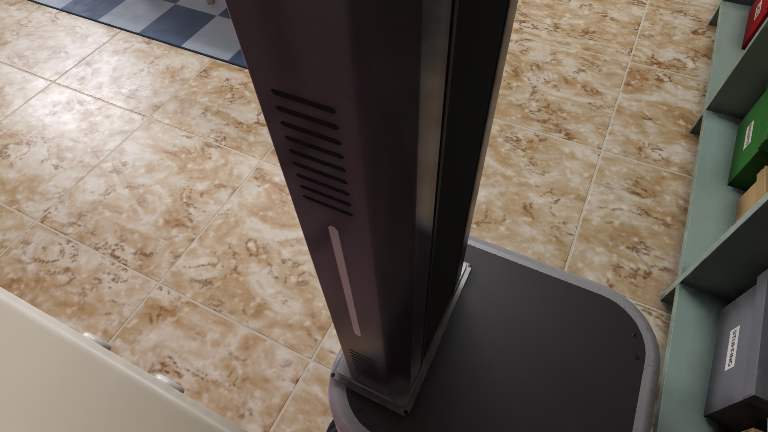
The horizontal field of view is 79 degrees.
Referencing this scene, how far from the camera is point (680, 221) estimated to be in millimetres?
1115

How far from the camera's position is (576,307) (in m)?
0.740

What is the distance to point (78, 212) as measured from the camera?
1202 mm

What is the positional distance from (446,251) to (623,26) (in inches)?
57.72

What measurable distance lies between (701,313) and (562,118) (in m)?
0.647

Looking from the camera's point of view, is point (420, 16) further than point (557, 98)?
No

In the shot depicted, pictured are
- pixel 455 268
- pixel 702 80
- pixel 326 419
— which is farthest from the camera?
pixel 702 80

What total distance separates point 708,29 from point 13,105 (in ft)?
7.409

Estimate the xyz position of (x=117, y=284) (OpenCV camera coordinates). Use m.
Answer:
(-0.618, 0.159, 1.076)

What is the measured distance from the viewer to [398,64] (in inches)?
8.06

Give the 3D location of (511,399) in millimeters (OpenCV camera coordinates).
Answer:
(183, 263, 664)

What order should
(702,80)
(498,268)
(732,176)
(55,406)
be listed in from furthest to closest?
1. (702,80)
2. (732,176)
3. (498,268)
4. (55,406)

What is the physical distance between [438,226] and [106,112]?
4.586 feet

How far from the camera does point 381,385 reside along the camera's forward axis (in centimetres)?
62.5

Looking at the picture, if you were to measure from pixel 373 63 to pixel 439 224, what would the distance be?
21.9cm

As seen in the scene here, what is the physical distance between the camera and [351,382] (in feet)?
2.230

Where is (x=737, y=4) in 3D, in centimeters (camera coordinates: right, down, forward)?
(111.8, -66.9, 146.7)

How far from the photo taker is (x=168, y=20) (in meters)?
1.685

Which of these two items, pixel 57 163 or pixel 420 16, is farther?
pixel 57 163

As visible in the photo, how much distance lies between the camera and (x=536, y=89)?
4.605ft

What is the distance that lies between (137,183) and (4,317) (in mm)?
1191

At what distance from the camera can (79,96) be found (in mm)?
1469

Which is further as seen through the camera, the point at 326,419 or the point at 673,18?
the point at 673,18
